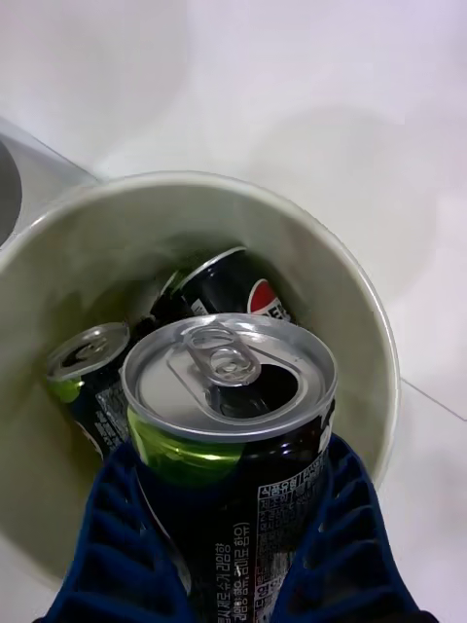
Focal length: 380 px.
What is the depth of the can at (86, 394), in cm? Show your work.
Physical span ≈ 6.3 cm
Edges: (86, 436), (87, 329)
Apparent span = sqrt((87 - 86)^2 + (436 - 329)^2) = 107 px
Depth = focal length * physical span / apparent span = 380 * 6.3 / 107 = 22.4 cm
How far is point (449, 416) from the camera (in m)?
0.429
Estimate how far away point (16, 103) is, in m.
0.381
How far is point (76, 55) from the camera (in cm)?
38.6
